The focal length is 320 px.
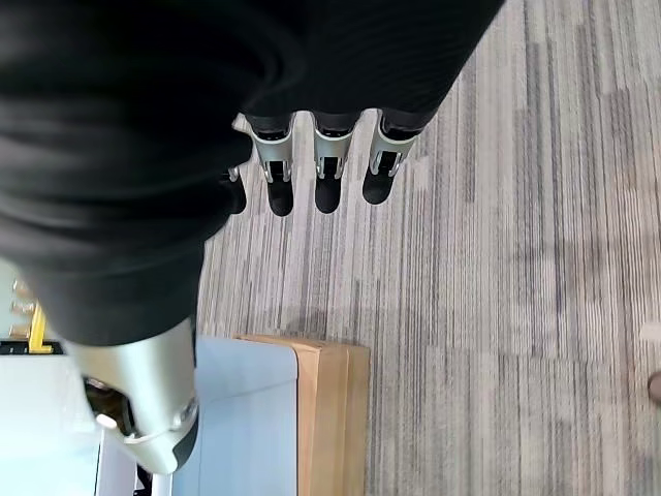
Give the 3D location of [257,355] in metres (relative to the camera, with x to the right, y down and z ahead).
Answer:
(-0.080, 0.127, 0.452)

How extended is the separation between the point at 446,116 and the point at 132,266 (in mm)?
615

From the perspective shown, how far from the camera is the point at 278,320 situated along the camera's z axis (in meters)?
0.829

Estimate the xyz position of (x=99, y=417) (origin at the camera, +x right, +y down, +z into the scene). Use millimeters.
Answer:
(-54, 39, 82)

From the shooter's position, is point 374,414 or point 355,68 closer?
point 355,68

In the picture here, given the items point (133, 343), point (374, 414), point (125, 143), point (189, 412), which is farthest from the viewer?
point (374, 414)

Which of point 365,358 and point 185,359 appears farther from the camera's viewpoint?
point 365,358

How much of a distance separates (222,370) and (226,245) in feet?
2.341

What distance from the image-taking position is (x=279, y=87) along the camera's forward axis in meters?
0.069

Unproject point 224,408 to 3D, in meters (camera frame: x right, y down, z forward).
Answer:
(-0.113, 0.180, 0.408)

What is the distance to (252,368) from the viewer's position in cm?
44.4

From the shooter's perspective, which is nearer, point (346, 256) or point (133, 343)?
point (133, 343)

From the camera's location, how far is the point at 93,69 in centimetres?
4.3

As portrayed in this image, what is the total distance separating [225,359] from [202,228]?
38.4 centimetres

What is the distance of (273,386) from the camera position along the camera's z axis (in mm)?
475

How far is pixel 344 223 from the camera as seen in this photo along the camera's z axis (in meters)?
0.692

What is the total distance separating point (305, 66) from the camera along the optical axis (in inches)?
2.51

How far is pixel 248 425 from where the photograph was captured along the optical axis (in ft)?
1.435

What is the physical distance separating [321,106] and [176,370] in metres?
0.075

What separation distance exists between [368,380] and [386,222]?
29.2cm

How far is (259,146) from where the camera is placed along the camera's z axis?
5.39 inches

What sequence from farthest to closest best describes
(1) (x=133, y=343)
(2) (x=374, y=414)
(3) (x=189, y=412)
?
1. (2) (x=374, y=414)
2. (3) (x=189, y=412)
3. (1) (x=133, y=343)

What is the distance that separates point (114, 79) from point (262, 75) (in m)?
0.025
